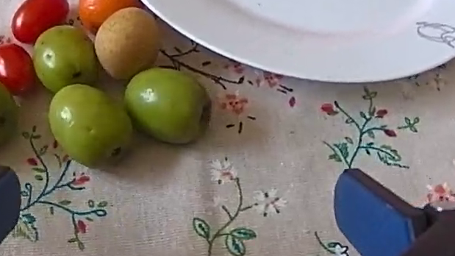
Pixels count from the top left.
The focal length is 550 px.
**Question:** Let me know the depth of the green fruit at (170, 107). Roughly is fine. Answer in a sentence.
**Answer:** I'd estimate 8 inches.

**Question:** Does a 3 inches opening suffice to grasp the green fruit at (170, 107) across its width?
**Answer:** yes

